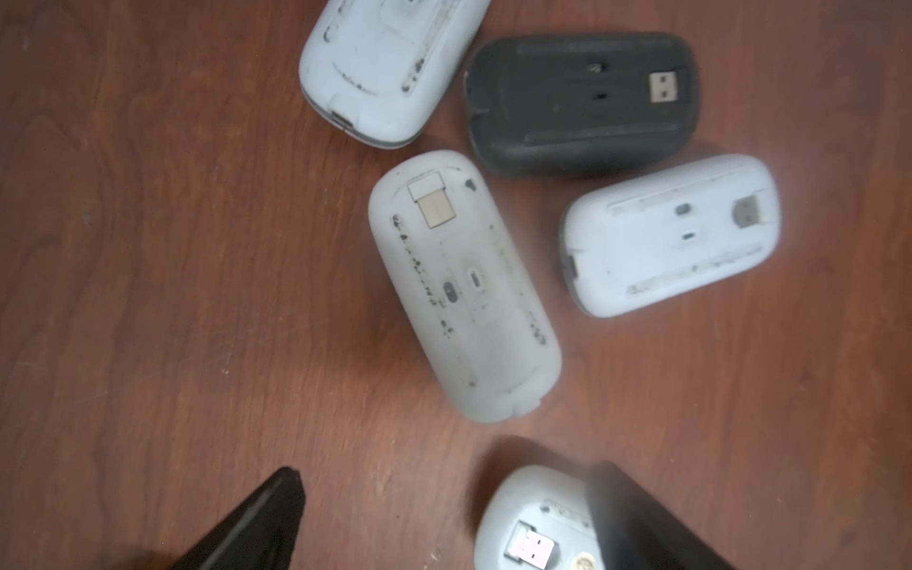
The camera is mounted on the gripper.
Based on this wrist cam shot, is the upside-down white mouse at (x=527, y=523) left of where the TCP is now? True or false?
False.
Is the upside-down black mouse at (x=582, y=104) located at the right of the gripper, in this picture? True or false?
True.
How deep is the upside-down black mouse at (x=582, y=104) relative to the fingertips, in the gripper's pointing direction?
9.1 centimeters.
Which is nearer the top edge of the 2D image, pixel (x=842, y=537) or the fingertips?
The fingertips.
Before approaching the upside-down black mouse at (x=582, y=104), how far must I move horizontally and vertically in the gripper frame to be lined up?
Right 5.6 centimeters; up 9.3 centimeters.
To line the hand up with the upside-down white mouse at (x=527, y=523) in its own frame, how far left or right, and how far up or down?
Right 3.3 centimeters; down 5.7 centimeters.
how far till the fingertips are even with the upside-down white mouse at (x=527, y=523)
1.8 centimeters.
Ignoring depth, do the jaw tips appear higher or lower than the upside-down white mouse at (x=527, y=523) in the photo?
Higher.
